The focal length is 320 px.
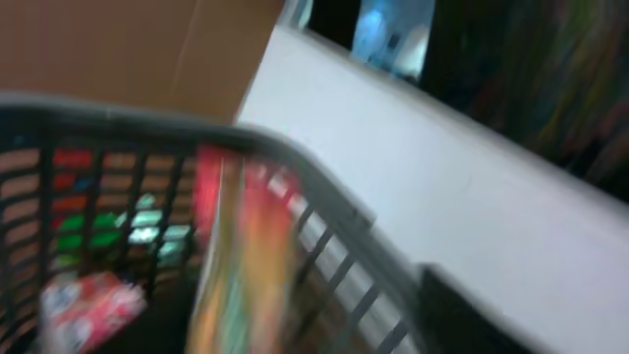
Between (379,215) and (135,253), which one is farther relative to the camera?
(379,215)

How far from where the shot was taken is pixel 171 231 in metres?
0.35

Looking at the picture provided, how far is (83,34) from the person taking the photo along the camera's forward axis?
0.73 metres

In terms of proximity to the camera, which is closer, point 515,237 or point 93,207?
point 93,207

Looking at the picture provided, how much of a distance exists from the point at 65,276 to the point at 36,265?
0.03 meters

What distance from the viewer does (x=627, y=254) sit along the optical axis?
0.32 meters

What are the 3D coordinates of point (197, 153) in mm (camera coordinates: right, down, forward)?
(-116, -22, 322)

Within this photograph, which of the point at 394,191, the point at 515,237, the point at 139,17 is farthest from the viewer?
the point at 139,17

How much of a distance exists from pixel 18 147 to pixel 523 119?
0.64 metres

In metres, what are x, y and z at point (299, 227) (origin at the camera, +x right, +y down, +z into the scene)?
(-0.013, 0.053, 0.324)

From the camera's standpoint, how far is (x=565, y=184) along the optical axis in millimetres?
379

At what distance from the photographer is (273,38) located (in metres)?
0.93

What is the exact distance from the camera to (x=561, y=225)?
36.6cm

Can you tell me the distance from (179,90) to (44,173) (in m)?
0.70

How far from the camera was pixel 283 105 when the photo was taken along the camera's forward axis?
0.84m

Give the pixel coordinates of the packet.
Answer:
(241, 265)

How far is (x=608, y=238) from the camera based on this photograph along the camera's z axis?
1.103 feet

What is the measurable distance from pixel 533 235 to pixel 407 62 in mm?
473
